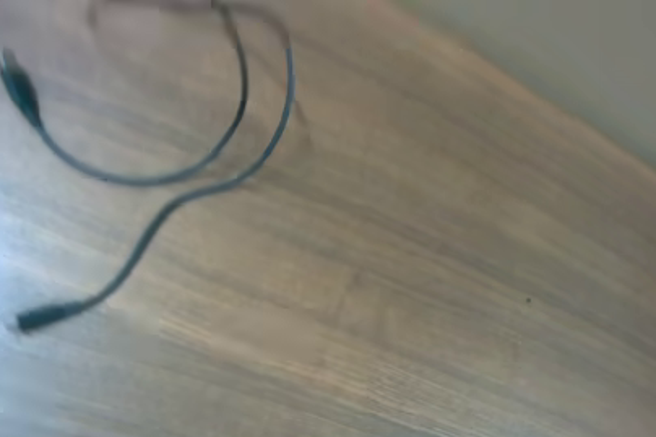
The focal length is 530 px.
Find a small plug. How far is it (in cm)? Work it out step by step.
Pixel: (15, 77)
Edges: (1, 50), (40, 127)
Span in the image = √((40 − 1)² + (127 − 50)²) = 86 px
Actual span ≈ 6.1 cm
Depth = focal length × actual span / span in the image = 530 × 6.1 / 86 = 37.6 cm
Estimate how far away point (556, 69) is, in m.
0.546
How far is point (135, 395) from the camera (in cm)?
34.0
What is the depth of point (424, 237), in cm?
46.0
